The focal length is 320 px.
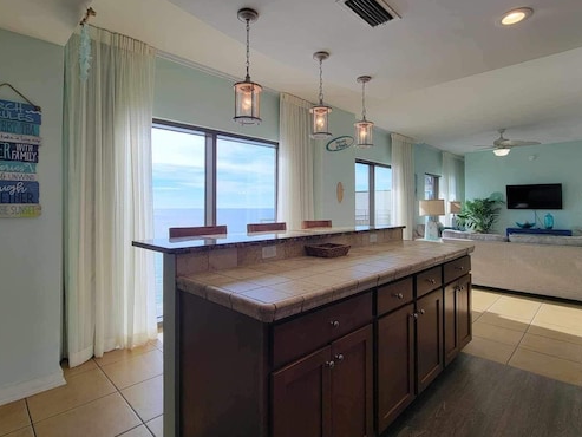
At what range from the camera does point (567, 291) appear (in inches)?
163

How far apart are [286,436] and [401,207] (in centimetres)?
621

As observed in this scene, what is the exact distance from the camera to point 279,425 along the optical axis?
122cm

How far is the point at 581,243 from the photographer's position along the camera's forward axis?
13.3ft

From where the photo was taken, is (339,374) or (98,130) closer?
(339,374)

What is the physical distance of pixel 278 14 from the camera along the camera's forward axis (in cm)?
201

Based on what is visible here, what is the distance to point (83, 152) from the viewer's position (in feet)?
8.72

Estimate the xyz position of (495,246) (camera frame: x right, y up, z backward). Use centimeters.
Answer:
(295, -39, -457)

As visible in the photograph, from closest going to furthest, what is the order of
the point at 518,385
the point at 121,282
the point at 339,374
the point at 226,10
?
the point at 339,374 → the point at 226,10 → the point at 518,385 → the point at 121,282

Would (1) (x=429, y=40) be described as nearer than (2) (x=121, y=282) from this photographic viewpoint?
Yes

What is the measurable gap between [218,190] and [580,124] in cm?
682

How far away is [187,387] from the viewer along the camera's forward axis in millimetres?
1575

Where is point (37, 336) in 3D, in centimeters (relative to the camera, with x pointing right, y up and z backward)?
(-184, -84, -236)

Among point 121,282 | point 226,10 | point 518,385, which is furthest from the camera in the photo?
point 121,282

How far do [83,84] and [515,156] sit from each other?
958 cm

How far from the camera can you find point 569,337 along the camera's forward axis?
10.5 ft

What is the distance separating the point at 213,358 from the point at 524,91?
16.3 feet

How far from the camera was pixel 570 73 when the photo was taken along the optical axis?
3.53 metres

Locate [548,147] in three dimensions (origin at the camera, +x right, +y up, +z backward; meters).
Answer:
(6.48, 1.82, -7.81)

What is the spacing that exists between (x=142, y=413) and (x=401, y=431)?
1.64 metres

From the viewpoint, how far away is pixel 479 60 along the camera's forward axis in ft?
8.47

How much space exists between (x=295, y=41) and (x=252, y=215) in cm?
235

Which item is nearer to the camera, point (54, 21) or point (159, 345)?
point (54, 21)
